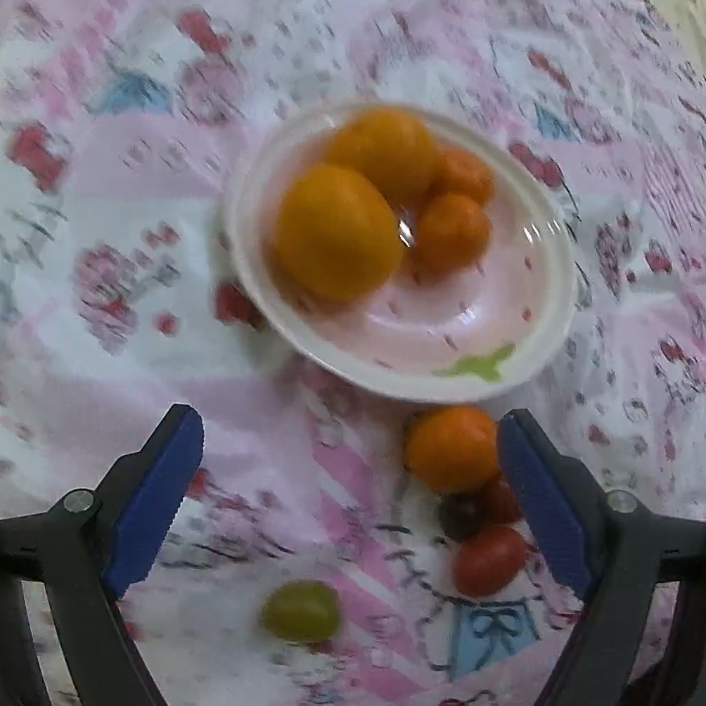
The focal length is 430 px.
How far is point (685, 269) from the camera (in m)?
0.293
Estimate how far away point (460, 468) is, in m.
0.169
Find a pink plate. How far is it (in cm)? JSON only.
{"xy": [469, 336], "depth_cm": 22.5}
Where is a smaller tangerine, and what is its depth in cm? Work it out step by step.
Position in the image: (453, 228)
Opposite edges: (443, 274), (459, 194)
Size in the image = sqrt((459 - 443)^2 + (274 - 194)^2) = 82 px
Real size ≈ 4.4 cm
Distance from the camera = focal length * real size / size in the image = 430 * 4.4 / 82 = 23.1 cm
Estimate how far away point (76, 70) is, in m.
0.213
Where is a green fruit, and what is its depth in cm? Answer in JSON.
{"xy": [301, 612], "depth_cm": 13.3}
